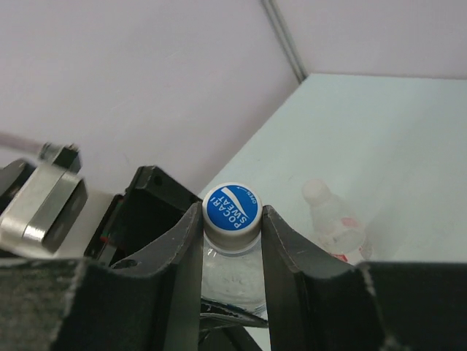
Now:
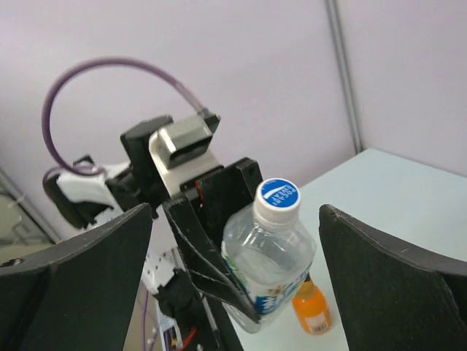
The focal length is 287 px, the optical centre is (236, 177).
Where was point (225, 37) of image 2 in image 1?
out of view
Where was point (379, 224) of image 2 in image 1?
[339, 150]
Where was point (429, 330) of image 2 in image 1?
on the gripper
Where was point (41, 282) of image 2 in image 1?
on the gripper
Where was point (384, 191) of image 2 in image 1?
[335, 116]
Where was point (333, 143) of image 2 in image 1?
[273, 80]
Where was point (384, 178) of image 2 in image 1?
[332, 102]
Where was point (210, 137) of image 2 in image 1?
moved
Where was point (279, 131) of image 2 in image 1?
[212, 82]
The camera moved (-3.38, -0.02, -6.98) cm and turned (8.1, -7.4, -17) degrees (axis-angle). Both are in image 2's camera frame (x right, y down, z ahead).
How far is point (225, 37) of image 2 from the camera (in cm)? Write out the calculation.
Same point in image 1: out of view, so can't triangulate
Estimated depth: about 78.8 cm
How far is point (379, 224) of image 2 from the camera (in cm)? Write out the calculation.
Same point in image 1: (339, 150)
Lens distortion: small
Without the rotation = (339, 150) rotated by (-8.1, 7.4, 17) degrees = (381, 229)
Shift in y = 229 - 224 = 5 px, too small to triangulate
Estimated depth: about 71.1 cm
